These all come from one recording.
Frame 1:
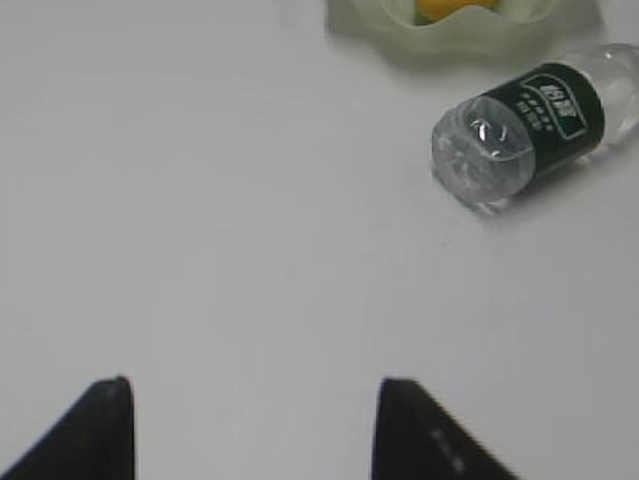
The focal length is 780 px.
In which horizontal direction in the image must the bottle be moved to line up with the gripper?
left

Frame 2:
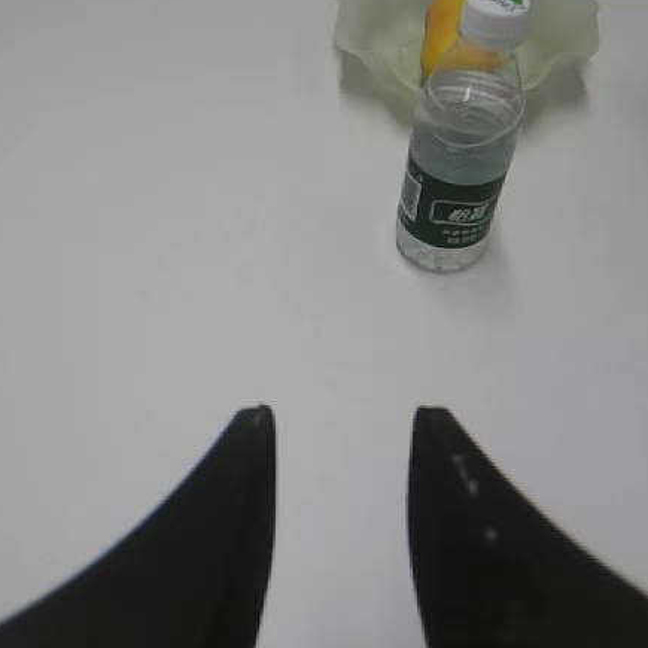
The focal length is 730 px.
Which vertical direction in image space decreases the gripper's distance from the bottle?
up

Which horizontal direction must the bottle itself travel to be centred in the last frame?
left

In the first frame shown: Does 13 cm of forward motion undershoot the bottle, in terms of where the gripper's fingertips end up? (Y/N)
Y

